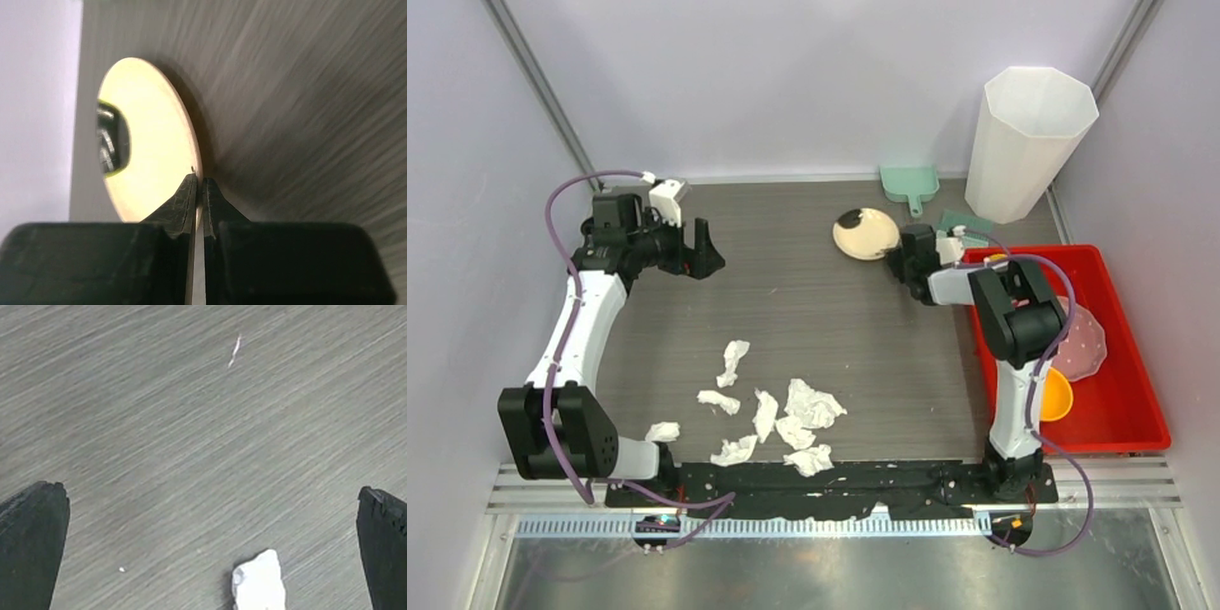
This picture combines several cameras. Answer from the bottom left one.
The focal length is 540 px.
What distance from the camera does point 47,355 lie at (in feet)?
1.09

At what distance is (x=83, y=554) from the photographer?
1.093 ft

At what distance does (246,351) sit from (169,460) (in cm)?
9.1

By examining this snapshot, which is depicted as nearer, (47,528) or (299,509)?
(47,528)

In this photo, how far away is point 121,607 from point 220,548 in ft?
0.23

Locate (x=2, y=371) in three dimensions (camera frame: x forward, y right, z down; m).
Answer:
(0.327, -0.121, -0.052)

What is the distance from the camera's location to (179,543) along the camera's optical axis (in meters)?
0.35

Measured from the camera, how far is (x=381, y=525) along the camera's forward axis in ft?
0.41

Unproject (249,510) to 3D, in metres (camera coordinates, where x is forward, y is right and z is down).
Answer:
(0.358, 0.031, 0.035)

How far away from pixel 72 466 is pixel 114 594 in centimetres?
8.2

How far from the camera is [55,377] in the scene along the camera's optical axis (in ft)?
1.09

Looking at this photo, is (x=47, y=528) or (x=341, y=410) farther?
(x=341, y=410)

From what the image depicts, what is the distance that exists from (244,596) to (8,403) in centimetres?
18.6

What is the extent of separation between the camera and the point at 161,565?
34.3cm

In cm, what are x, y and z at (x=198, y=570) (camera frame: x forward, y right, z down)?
(34.9, -0.3, 7.2)

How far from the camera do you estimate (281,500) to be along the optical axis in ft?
1.19

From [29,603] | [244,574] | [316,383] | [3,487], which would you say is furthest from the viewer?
[316,383]

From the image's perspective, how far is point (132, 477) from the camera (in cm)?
34.2

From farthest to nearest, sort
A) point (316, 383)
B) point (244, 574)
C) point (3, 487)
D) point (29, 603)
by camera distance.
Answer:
1. point (316, 383)
2. point (244, 574)
3. point (3, 487)
4. point (29, 603)

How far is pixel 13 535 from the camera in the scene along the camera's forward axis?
11.3cm

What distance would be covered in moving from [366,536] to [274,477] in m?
0.23

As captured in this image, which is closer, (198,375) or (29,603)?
(29,603)

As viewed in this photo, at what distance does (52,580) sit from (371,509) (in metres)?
0.08
